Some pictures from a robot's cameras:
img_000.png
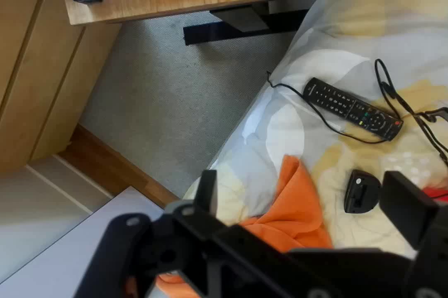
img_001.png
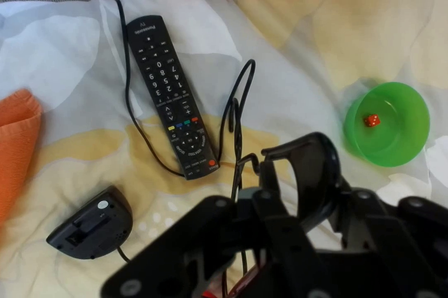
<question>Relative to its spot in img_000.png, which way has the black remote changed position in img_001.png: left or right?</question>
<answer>left</answer>
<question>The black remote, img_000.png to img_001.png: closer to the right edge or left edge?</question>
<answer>left edge</answer>
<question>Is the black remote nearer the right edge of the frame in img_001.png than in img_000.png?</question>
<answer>no</answer>
